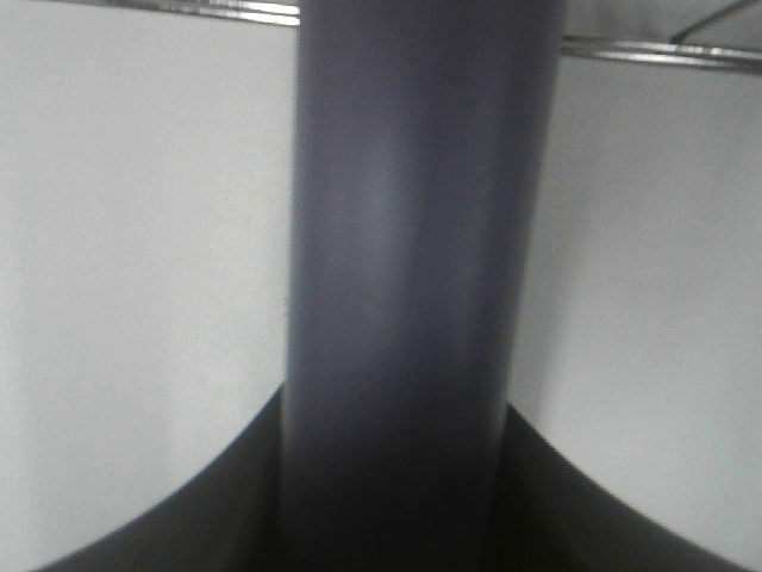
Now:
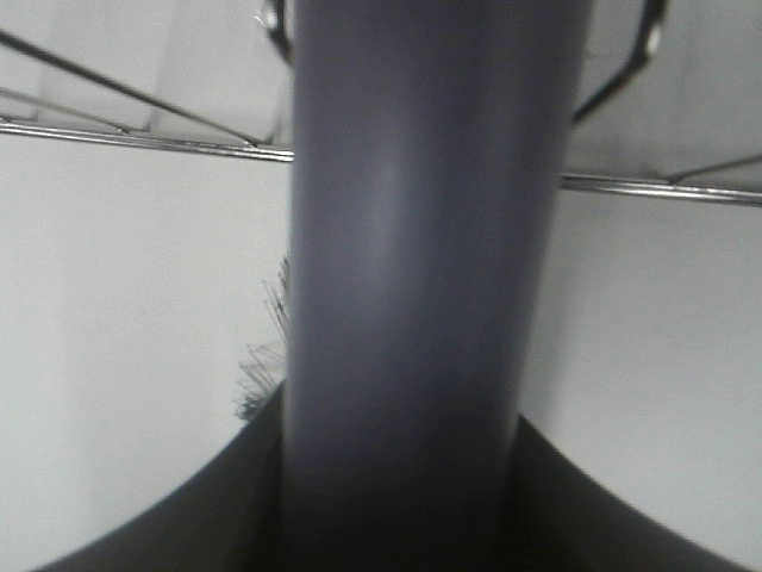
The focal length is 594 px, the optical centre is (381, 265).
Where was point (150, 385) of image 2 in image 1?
[115, 274]
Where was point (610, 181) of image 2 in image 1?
[608, 41]
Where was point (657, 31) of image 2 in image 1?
out of view
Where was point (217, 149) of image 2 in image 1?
[179, 4]
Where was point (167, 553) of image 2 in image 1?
on the gripper
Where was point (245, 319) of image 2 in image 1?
[216, 201]
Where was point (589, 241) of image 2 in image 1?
[584, 109]
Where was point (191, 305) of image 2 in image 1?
[156, 186]
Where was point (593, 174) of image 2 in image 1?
[591, 35]
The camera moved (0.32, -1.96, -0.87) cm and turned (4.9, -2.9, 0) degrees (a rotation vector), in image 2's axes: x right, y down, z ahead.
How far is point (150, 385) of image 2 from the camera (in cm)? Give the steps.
Same point in image 1: (115, 274)
Lens distortion: small
With the camera's turn undone = (115, 274) rotated by (-4.9, 2.9, 0) degrees = (149, 324)
Shift in y = 324 - 385 = -61 px
Pixels from centre = 324 - 265 = 59 px
Depth = (focal length * move down - pixels from centre * move ahead) / shift = (594 * (-1.96) - 59 * (-0.87)) / (-61) = (-1164.24 - (-51.33)) / (-61) = -1112.91 / (-61) = 18.2 cm
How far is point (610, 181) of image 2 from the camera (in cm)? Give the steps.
Same point in image 1: (608, 41)
Lens distortion: small
With the camera's turn undone = (608, 41) rotated by (-4.9, 2.9, 0) degrees = (636, 93)
Shift in y = 93 - 181 = -88 px
Pixels from centre = 93 - 265 = -172 px
Depth = (focal length * move down - pixels from centre * move ahead) / shift = (594 * (-1.96) - (-172) * (-0.87)) / (-88) = (-1164.24 - 149.64) / (-88) = -1313.88 / (-88) = 14.9 cm
